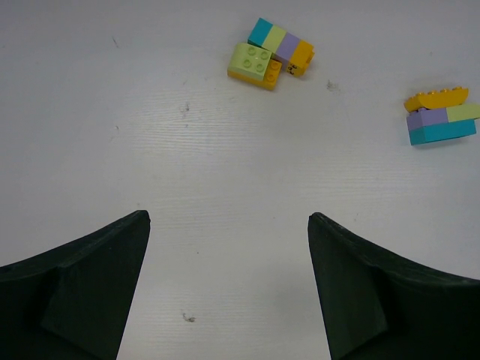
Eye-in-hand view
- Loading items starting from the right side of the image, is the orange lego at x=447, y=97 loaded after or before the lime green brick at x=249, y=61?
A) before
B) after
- A
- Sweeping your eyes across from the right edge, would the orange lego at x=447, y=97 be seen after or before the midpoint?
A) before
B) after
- A
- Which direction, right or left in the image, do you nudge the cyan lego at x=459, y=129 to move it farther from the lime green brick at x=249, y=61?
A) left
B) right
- B
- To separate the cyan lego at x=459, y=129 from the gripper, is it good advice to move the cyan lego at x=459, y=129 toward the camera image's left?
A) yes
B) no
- B
